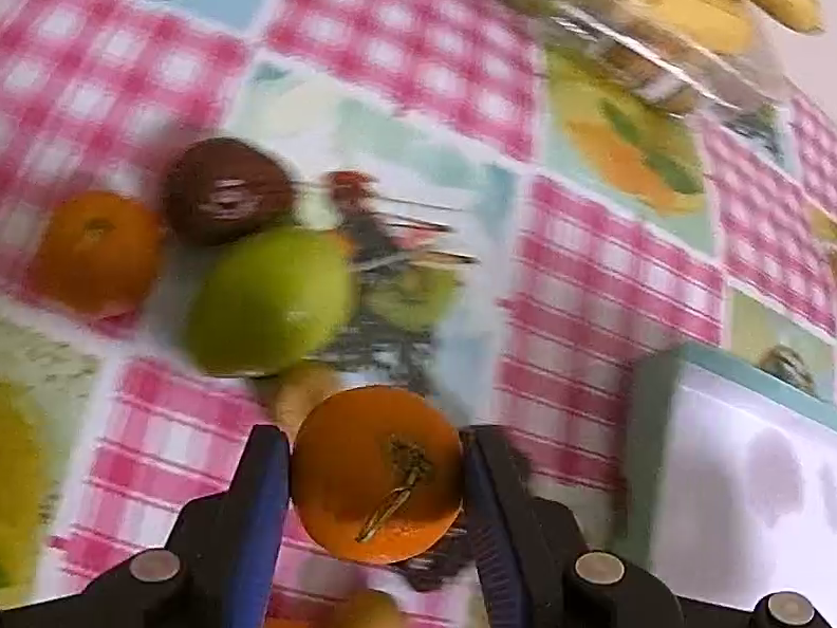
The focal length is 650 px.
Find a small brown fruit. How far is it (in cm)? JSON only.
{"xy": [366, 623], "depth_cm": 16.2}
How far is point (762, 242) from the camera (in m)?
0.329
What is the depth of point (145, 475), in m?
0.175
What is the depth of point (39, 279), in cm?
18.2
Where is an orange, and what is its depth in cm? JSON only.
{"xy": [377, 461], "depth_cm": 10.5}
